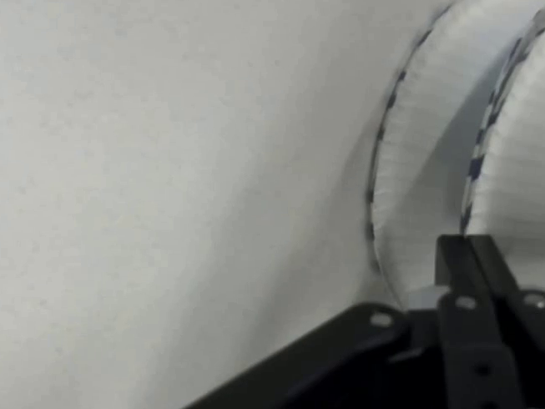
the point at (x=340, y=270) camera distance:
0.210 m
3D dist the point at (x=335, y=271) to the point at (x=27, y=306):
0.095 m
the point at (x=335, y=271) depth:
0.208 m
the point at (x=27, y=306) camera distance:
0.155 m
